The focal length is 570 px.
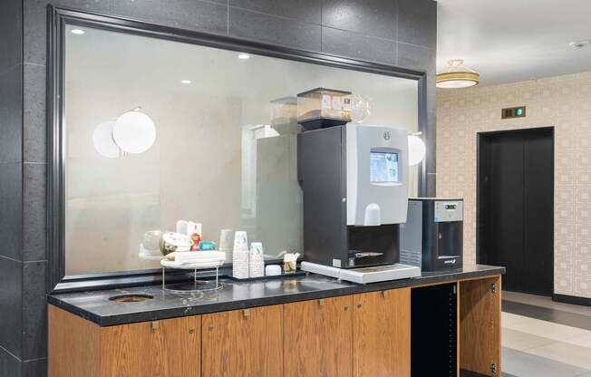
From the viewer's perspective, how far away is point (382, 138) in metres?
2.96

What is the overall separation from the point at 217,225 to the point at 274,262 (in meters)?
0.42

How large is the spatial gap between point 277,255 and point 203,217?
21.4 inches

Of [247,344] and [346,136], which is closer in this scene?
[247,344]

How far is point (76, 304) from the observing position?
7.54 feet

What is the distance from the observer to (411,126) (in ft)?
13.0

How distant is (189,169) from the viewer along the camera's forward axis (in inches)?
116

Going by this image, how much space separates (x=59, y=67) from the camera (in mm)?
2531

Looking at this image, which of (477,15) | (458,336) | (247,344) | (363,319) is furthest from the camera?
(477,15)

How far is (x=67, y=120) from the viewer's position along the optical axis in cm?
259

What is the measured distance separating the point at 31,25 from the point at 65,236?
944 mm

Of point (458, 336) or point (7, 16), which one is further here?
point (458, 336)

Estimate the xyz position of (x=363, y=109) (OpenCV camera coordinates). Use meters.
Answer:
(0.44, -0.51, 3.63)

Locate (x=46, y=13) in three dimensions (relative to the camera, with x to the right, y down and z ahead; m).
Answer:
(-1.10, -0.78, 2.51)

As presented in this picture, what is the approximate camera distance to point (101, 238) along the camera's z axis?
8.77ft

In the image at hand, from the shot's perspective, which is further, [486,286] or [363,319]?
[486,286]

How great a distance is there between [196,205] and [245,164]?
379 millimetres

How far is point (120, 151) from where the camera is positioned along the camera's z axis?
107 inches

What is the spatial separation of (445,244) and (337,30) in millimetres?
1458

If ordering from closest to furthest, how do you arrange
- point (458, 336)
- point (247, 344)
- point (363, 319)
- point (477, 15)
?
point (247, 344)
point (363, 319)
point (458, 336)
point (477, 15)

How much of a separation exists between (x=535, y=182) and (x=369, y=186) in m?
4.66

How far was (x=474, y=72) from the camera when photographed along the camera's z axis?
595 centimetres

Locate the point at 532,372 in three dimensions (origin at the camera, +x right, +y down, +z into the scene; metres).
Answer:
(1.67, 1.29, 3.98)
